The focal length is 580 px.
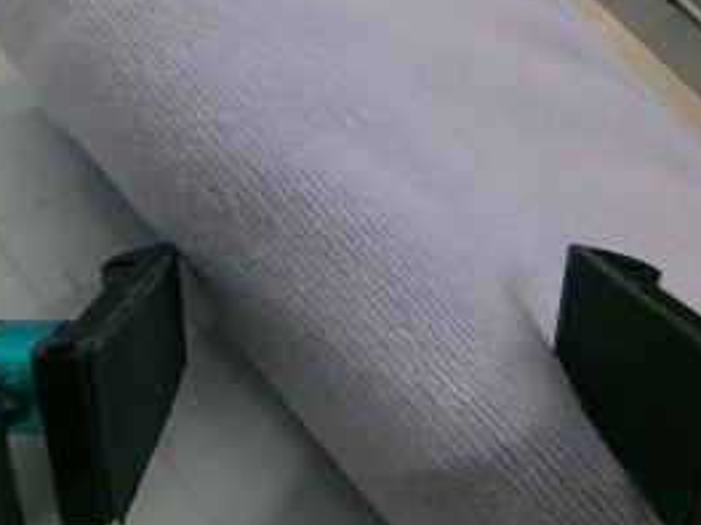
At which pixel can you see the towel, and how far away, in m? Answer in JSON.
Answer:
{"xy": [390, 243], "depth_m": 0.083}

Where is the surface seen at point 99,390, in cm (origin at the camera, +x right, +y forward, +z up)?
(-2.7, 6.0, -1.4)

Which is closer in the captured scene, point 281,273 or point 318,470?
point 281,273

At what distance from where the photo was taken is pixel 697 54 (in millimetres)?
2383

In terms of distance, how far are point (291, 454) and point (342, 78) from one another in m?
0.068

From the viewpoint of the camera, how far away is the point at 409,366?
7.9 cm

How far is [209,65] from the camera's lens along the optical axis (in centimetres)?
8.3

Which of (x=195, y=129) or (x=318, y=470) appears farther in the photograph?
(x=318, y=470)

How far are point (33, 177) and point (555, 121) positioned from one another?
0.431 feet

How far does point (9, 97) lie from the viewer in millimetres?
113

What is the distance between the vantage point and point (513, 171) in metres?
0.128

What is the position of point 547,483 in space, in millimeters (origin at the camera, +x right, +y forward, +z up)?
(26, 78, -29)

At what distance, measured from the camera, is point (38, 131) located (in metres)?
0.112

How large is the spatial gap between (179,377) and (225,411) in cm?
1.2

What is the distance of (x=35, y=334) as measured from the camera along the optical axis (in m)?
0.068

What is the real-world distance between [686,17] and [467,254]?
306.8 centimetres

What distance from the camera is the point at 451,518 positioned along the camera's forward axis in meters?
0.081

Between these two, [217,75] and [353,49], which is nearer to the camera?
[217,75]
